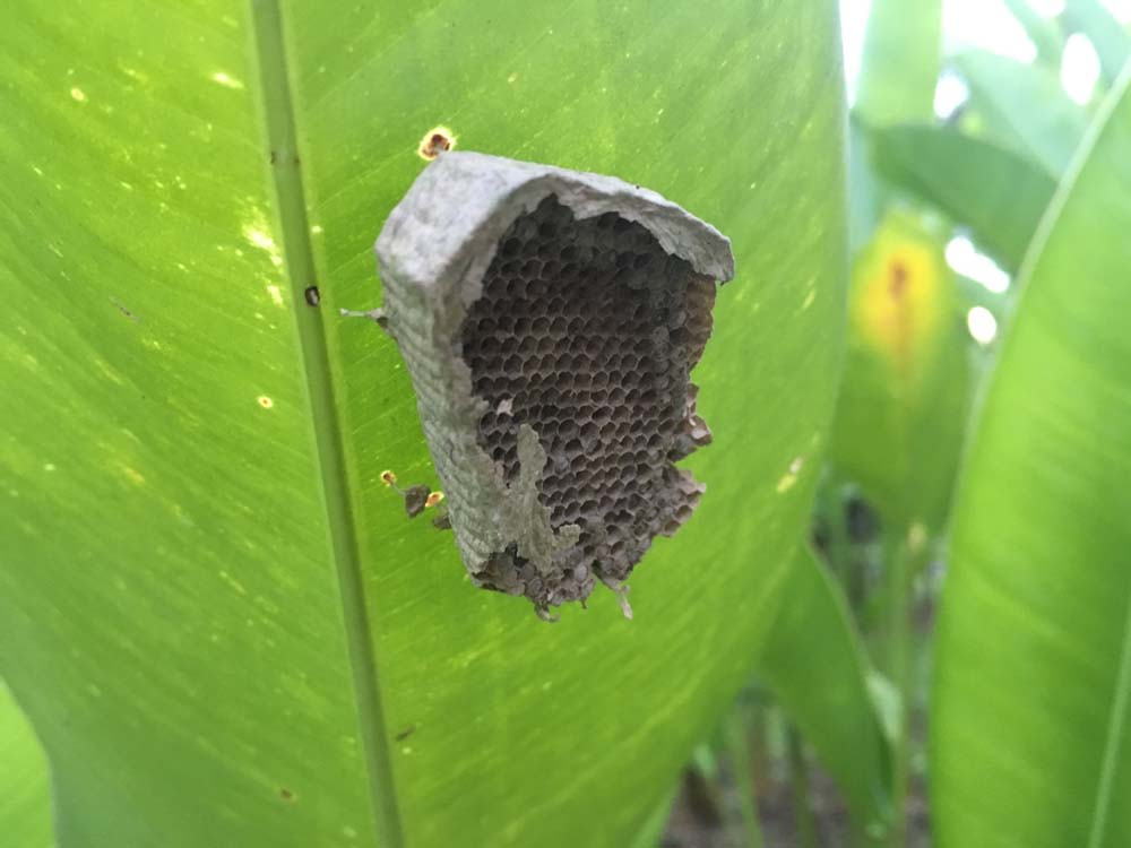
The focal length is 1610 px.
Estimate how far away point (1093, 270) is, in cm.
76.2
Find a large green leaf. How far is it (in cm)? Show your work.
Position in the image: (904, 377)
Opposite edges: (901, 526), (904, 214)
Span in pixels = √((904 - 901)² + (526 - 214)²) = 312 px
Real span ≈ 22.0 cm
Depth = focal length · real span / span in pixels = 1610 · 22.0 / 312 = 113.5 cm
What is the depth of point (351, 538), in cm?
67.6
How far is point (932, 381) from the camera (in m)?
1.135
